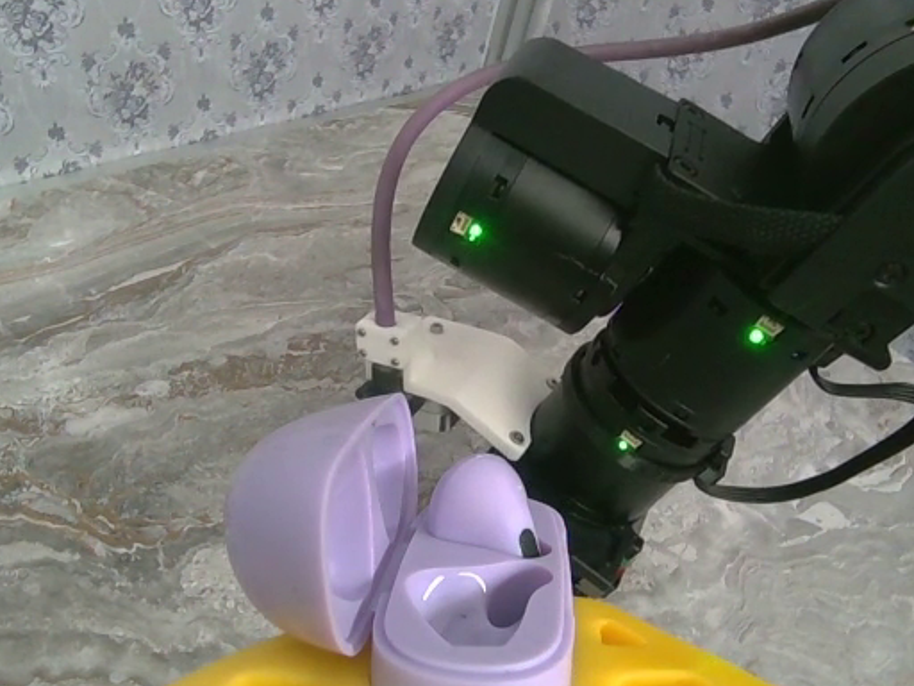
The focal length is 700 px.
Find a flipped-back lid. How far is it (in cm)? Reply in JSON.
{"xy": [325, 492], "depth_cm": 6.9}
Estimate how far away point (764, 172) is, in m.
0.204
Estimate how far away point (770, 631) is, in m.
0.366
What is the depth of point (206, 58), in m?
0.537
